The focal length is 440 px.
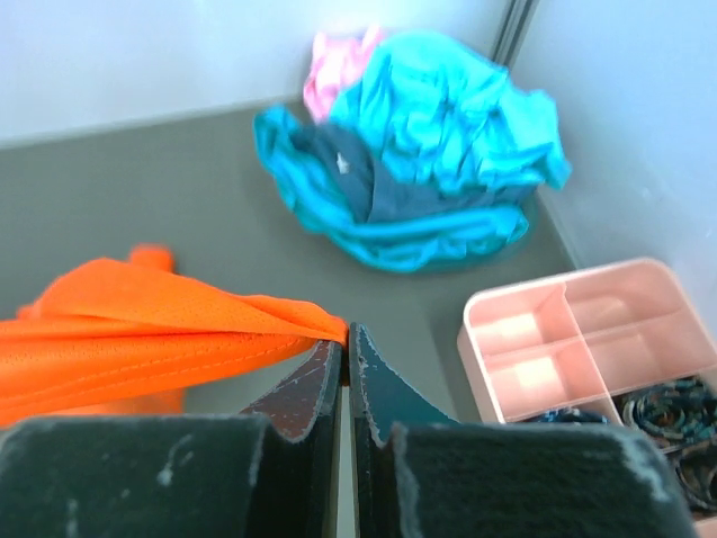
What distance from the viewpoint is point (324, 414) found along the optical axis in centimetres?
7.6

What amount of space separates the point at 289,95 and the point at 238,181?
0.172 m

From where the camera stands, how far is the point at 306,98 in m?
0.557

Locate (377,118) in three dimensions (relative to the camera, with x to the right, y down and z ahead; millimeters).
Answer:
(24, -185, 544)

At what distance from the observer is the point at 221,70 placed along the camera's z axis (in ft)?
2.021

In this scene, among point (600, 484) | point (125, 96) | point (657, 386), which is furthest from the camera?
point (125, 96)

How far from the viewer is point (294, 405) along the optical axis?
81mm

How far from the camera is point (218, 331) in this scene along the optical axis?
13.1 cm

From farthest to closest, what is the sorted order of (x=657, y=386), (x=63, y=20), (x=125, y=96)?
(x=125, y=96) > (x=63, y=20) > (x=657, y=386)

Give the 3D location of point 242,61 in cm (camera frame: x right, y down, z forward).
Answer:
(-16.1, -28.9, 61.1)

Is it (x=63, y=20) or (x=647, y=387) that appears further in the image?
(x=63, y=20)

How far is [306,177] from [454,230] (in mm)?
160

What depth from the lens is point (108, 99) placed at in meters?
0.614

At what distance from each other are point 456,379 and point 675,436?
8.32 inches

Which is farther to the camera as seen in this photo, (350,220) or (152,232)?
(152,232)

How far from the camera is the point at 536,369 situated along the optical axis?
1.637ft

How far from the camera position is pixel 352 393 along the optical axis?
91 millimetres

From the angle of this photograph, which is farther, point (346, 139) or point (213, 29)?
point (213, 29)

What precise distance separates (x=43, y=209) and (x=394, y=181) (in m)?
0.478

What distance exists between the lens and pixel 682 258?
0.450 metres

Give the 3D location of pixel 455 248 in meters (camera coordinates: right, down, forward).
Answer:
(0.104, -0.022, 0.476)

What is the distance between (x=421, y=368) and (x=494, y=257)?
179 mm

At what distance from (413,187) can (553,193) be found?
27.4 centimetres
